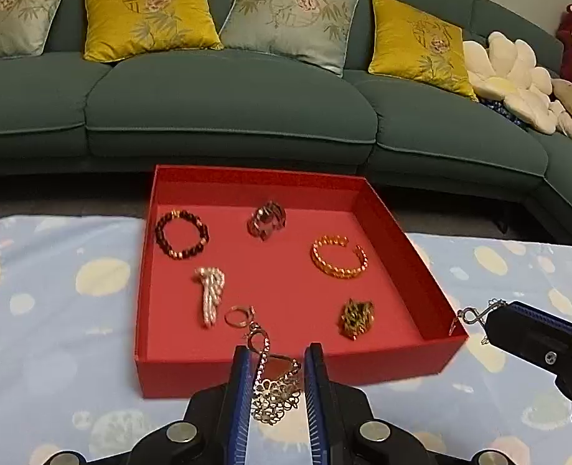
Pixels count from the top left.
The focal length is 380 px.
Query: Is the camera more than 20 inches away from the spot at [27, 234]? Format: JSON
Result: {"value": false}
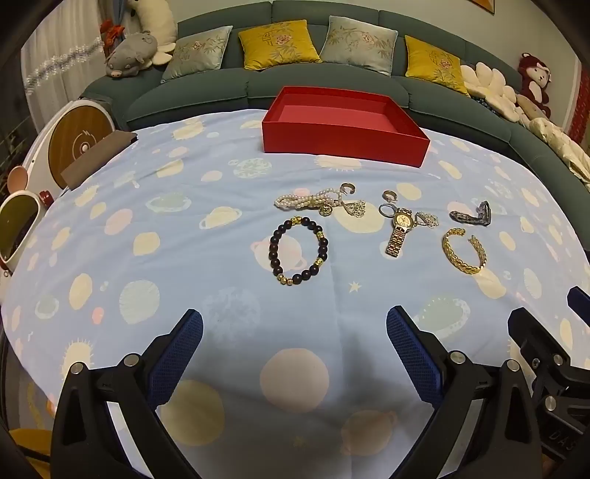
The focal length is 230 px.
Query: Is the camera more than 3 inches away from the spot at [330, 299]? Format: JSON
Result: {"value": true}
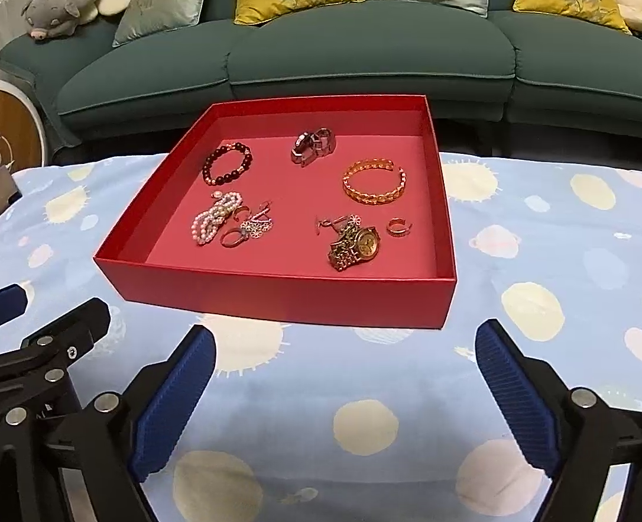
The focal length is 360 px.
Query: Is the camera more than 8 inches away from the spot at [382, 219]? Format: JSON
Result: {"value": true}
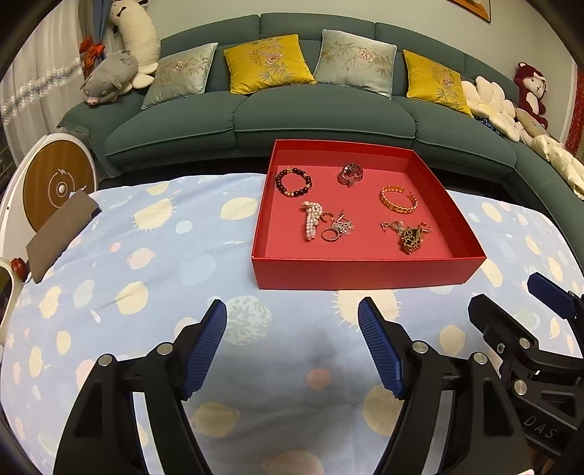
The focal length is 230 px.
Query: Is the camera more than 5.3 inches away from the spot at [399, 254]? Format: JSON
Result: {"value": true}
